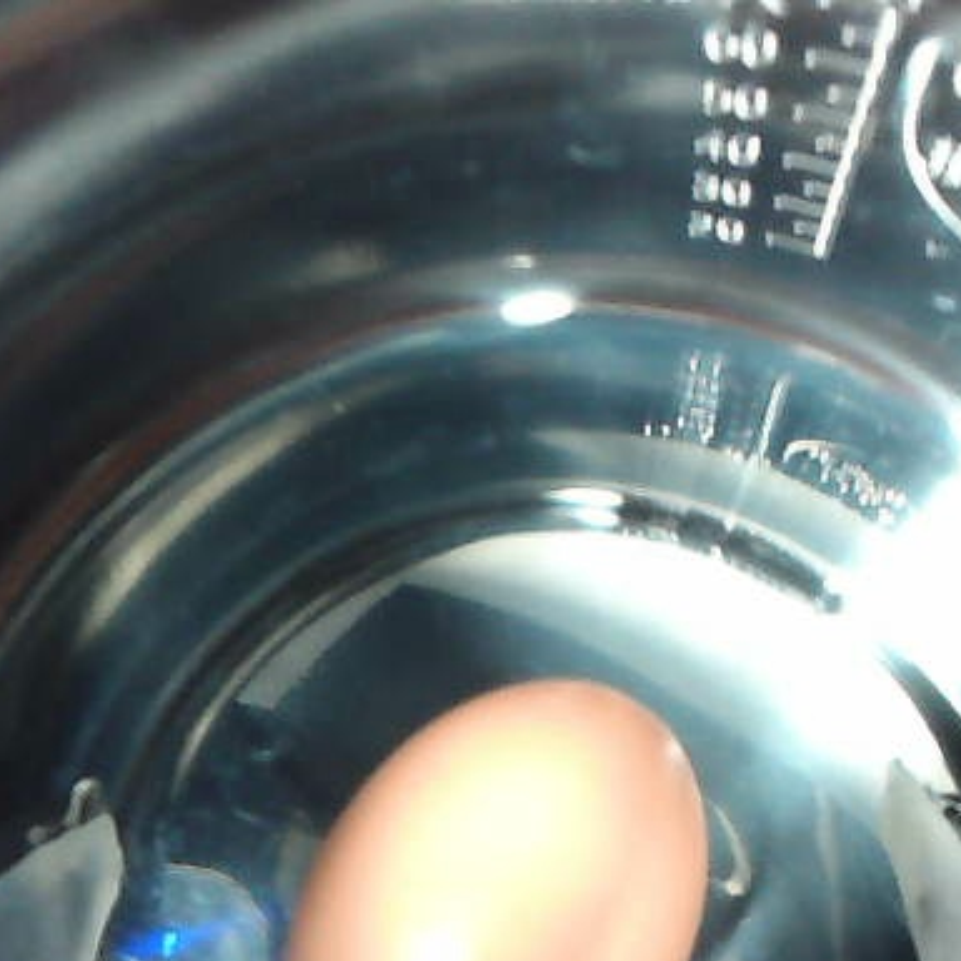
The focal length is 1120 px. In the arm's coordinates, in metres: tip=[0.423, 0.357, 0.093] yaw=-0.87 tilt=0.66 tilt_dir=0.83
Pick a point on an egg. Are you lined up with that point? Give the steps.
Egg: at (496, 914)
Where the gripper would land, going straight down: (509, 814)
Offset right in the image ≈ 0.002 m
Offset up in the image ≈ -0.012 m
Image right, in the arm's axes = (cos(yaw), sin(yaw)) = (cos(-0.87), sin(-0.87)) = (0.645, -0.764)
Image up, in the arm's axes = (-sin(yaw), cos(yaw)) = (0.764, 0.645)
Move = offset right × image right + offset up × image up = 0.002 × (0.645, -0.764) + (-0.012) × (0.764, 0.645) = (-0.008, -0.009) m
Target = tip + move = (0.423, 0.357) + (-0.008, -0.009) = (0.415, 0.348) m
Length of the move = √((-0.008)² + (-0.009)²) = 0.012 m
Lined up (within 0.02 m)? 0.012 < 0.02, so yes
